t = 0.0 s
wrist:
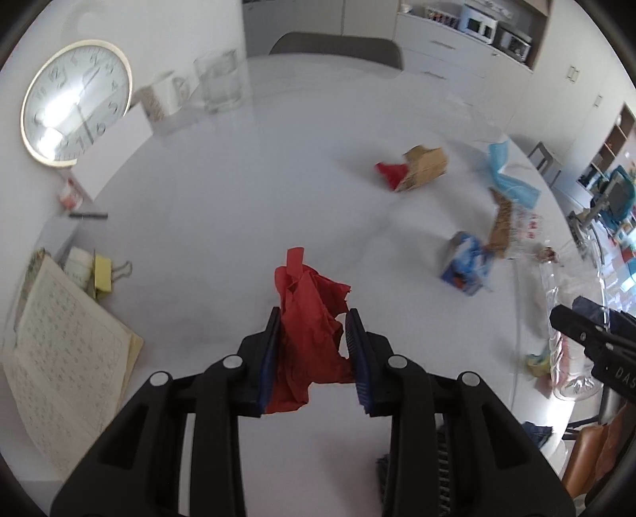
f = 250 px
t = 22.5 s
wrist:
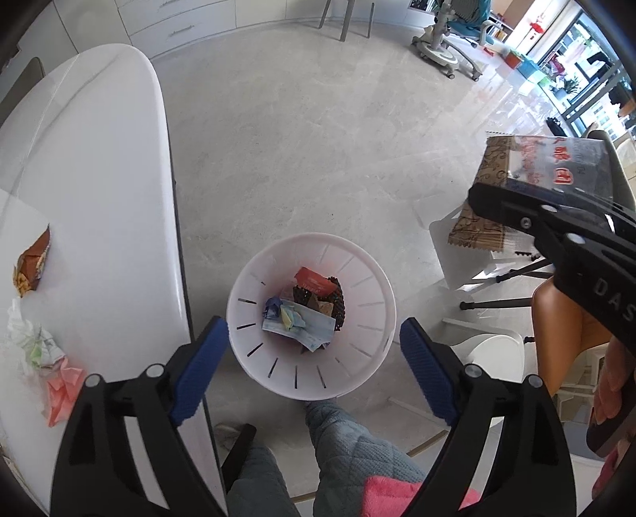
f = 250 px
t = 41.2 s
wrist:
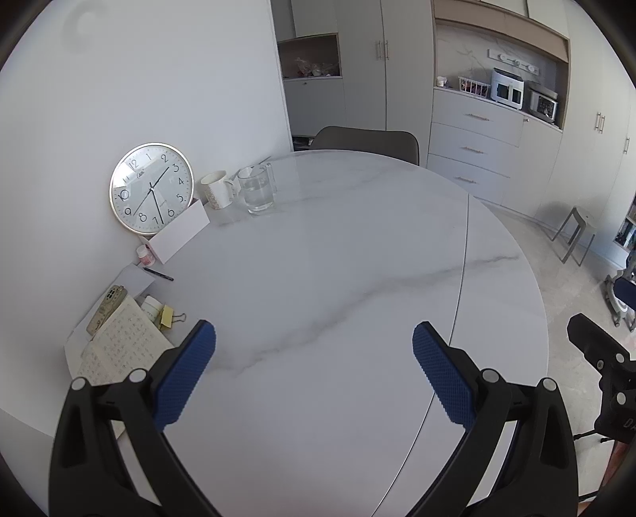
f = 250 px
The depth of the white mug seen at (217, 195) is 0.68 m.
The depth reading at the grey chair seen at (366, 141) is 0.88 m.
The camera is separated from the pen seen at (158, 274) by 0.54 m.
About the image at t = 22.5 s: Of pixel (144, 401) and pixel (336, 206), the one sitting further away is pixel (336, 206).
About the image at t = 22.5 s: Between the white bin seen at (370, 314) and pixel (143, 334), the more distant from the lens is the white bin seen at (370, 314).
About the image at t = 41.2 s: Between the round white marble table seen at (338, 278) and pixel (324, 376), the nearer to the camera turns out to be pixel (324, 376).
